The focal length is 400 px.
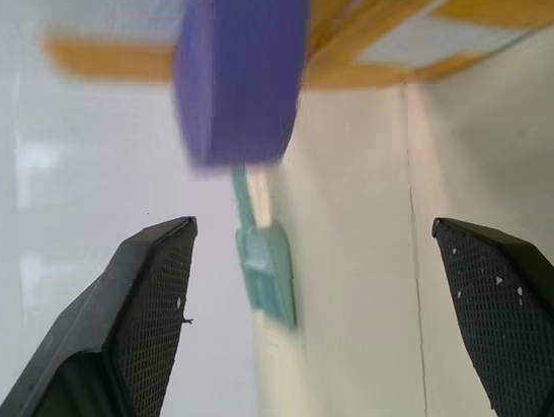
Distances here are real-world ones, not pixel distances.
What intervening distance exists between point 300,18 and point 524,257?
0.195 ft

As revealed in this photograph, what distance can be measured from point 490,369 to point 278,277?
33.7 cm

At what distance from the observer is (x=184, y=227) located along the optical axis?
0.091 metres

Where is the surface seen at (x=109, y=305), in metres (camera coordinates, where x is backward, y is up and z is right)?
(-0.064, -0.015, -0.027)

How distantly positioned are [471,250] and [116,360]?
73 mm

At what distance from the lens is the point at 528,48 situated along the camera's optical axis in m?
0.119

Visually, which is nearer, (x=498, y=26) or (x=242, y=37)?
(x=242, y=37)

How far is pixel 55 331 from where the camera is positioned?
6.1 centimetres

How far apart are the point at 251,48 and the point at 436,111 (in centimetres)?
11.6

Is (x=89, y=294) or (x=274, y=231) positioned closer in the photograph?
(x=89, y=294)

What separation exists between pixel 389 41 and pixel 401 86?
81 millimetres

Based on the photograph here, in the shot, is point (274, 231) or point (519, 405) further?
point (274, 231)

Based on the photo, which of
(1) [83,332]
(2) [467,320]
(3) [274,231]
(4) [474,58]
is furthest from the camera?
(3) [274,231]

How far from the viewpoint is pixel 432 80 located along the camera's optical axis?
0.161 m

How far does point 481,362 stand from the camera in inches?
3.25

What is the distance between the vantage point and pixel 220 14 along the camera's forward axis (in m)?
0.066

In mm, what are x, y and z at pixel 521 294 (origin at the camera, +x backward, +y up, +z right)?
(-69, -15, 42)

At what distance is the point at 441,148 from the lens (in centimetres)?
16.1

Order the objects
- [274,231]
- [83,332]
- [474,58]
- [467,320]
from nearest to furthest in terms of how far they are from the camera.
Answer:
[83,332] < [467,320] < [474,58] < [274,231]

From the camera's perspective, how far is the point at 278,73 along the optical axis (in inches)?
2.80

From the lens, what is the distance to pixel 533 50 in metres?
0.118

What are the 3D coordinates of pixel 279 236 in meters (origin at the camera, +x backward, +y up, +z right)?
(-0.406, -0.028, 0.002)
